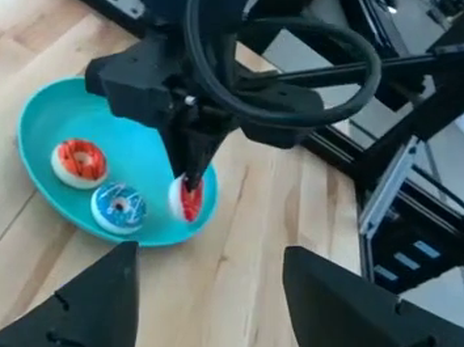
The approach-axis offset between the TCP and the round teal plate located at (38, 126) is 0.29 m.
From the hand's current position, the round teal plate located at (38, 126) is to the left.
